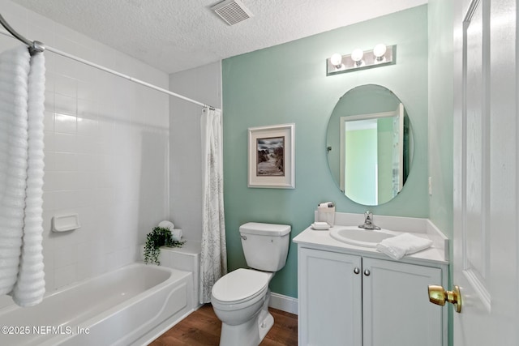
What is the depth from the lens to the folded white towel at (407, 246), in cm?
131.3
